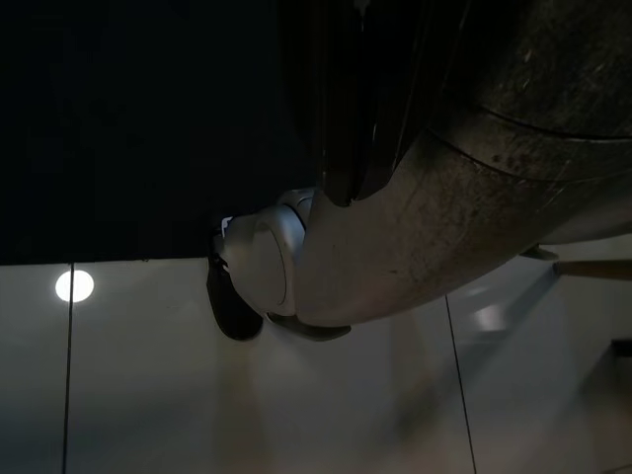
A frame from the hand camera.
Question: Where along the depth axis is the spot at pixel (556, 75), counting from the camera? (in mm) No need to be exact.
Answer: ~83mm

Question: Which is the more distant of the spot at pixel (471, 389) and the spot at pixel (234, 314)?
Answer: The spot at pixel (471, 389)

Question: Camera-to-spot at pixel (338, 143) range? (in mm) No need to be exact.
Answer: ~79mm

